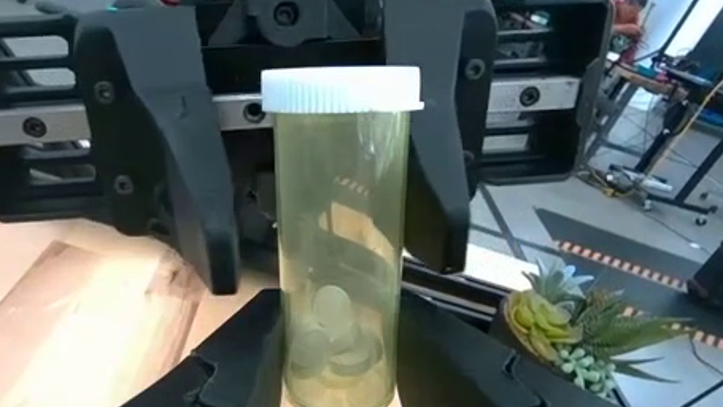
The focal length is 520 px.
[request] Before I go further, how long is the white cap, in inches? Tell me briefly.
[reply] Roughly 1.0 inches.
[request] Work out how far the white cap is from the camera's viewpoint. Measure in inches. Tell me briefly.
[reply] 3.1 inches or so.
